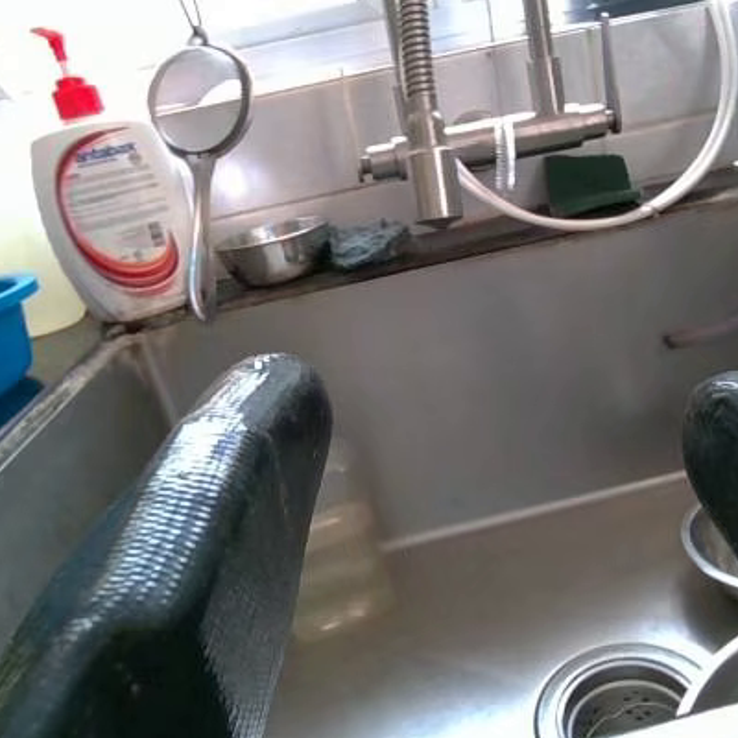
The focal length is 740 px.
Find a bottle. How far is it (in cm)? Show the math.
Location: (111, 189)
Endpoints: (57, 31), (151, 315)
Apparent size = √((151 - 57)² + (315 - 31)²) = 299 px
Physical size ≈ 19.0 cm
Distance = focal length · physical size / apparent size = 740 · 19.0 / 299 = 47.0 cm
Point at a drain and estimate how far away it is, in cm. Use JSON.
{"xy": [628, 687], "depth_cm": 43.7}
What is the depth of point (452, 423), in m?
0.56
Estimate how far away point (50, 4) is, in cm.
52.3
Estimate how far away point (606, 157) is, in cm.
57.3
